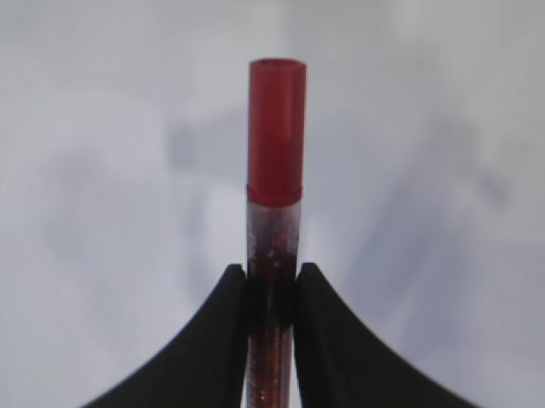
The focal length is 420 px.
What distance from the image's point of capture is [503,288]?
0.227 m

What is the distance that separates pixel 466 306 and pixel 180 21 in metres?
0.214

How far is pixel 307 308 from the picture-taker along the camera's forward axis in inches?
3.74

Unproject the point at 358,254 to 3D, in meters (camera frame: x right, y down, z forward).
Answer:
(0.046, 0.027, 0.228)

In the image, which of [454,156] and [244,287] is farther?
[454,156]

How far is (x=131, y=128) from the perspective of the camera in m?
0.226

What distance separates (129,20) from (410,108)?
0.513ft

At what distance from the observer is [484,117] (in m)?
0.222

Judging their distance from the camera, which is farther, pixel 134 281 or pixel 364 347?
pixel 134 281

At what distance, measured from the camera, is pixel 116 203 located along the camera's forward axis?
22.9cm

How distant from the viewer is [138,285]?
0.757ft

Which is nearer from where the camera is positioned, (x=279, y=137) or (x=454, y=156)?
(x=279, y=137)

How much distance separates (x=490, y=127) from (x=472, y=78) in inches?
1.08

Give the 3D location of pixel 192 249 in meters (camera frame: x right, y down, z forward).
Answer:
(-0.043, 0.025, 0.229)

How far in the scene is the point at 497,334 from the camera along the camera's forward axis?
0.751 feet

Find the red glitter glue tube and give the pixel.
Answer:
(275, 170)

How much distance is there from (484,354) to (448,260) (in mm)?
54

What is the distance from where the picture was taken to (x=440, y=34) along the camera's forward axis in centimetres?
22.0
